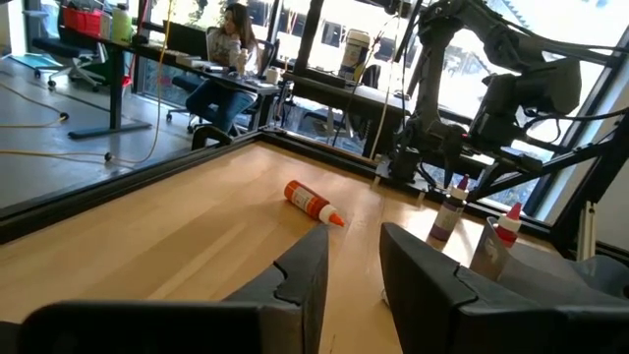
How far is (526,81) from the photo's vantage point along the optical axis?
19.21 inches

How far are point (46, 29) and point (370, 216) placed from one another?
13.553 ft

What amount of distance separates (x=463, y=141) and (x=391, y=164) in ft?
0.76

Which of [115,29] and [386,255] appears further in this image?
[115,29]

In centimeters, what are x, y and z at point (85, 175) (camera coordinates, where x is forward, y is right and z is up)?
(185.1, -135.7, 3.1)

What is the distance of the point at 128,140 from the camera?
2.48 m

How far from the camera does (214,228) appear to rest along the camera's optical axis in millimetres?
397

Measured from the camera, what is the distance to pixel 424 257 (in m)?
0.08

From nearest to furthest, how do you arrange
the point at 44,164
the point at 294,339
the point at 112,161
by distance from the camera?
the point at 294,339 < the point at 44,164 < the point at 112,161

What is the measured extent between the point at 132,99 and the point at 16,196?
6.991 feet

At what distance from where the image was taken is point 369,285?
1.253 feet

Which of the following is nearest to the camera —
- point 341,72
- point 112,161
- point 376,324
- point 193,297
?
point 193,297

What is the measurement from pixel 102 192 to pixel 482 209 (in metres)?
0.70

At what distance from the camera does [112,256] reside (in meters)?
0.30

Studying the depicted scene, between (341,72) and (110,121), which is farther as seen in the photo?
(110,121)

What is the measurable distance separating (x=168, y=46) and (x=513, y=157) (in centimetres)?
213.1

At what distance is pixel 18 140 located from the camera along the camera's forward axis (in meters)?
1.98

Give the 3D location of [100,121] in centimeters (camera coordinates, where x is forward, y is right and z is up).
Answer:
(263.8, -181.1, 49.5)

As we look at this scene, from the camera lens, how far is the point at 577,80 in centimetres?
45.0

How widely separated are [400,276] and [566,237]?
76.9 cm

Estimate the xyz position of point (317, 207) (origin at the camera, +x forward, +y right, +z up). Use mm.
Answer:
(488, 1, -42)

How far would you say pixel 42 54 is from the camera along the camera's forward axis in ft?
10.65

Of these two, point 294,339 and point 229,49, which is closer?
point 294,339
